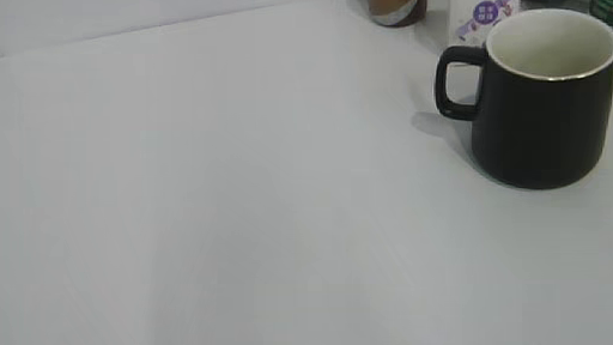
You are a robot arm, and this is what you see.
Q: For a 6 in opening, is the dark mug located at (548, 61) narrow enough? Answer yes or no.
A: Yes
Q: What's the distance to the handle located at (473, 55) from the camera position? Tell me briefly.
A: Estimated at 15.1 in.
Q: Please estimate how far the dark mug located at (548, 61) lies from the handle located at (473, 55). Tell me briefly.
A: Somewhere around 2.2 in.
